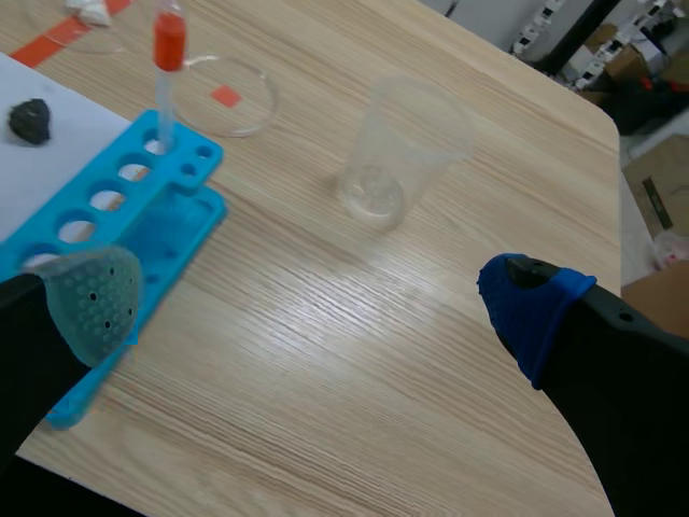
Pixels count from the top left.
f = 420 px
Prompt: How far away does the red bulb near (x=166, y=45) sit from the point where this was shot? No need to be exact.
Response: about 7 inches

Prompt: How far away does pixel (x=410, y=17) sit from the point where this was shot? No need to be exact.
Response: about 20 inches

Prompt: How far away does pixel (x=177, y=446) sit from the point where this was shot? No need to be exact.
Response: about 9 inches

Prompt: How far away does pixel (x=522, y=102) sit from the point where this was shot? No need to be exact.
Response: about 20 inches

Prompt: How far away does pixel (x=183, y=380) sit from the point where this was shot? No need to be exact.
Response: about 10 inches

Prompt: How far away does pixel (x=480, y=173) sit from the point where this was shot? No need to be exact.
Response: about 17 inches

